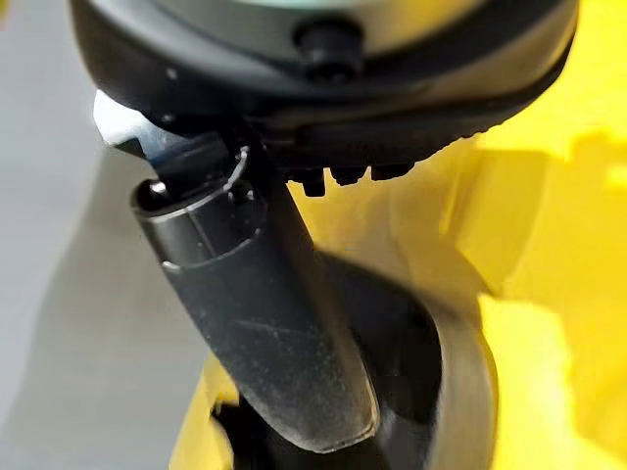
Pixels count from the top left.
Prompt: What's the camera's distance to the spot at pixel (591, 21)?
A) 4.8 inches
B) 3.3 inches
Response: A

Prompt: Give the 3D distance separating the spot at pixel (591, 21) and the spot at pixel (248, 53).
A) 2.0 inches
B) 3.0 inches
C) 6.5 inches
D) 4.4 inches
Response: C

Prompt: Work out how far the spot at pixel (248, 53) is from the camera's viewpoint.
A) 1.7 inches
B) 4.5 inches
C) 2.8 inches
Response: A

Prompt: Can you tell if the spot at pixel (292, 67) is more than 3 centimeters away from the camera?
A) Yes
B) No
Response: A

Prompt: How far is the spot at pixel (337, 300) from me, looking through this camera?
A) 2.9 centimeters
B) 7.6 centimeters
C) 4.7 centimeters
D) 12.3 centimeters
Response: B

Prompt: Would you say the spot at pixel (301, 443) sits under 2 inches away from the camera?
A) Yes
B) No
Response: B

